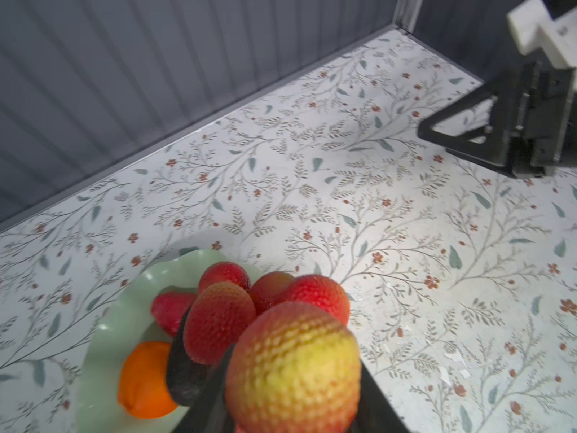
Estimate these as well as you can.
Question: Under 300 millimetres from the camera, the surface at column 410, row 158?
Answer: nope

Question: Ranking the surface at column 535, row 210 and the surface at column 162, row 313 by distance from the camera, which comes out farther? Use a full sentence.
Answer: Comparing the surface at column 162, row 313 and the surface at column 535, row 210, the more distant object is the surface at column 535, row 210.

Question: Point to a strawberry, then give the depth in millimetres.
Answer: column 170, row 311, 289 millimetres

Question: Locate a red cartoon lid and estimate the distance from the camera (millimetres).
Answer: There isn't a red cartoon lid in this view.

